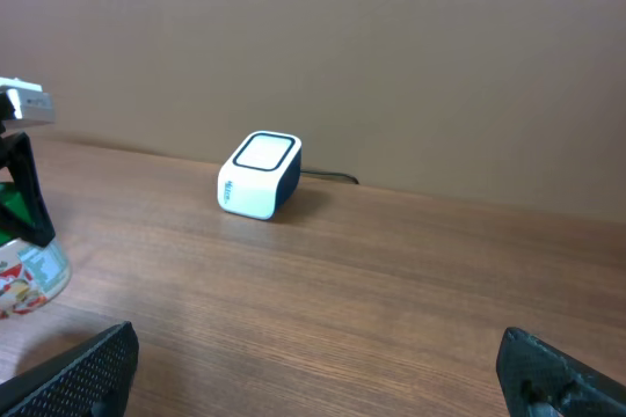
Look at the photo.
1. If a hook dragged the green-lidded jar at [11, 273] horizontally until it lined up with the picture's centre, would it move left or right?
right
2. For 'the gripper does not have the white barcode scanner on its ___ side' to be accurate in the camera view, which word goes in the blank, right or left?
right
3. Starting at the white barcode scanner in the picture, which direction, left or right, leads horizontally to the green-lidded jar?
left
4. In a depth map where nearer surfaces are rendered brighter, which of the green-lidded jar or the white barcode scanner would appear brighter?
the green-lidded jar
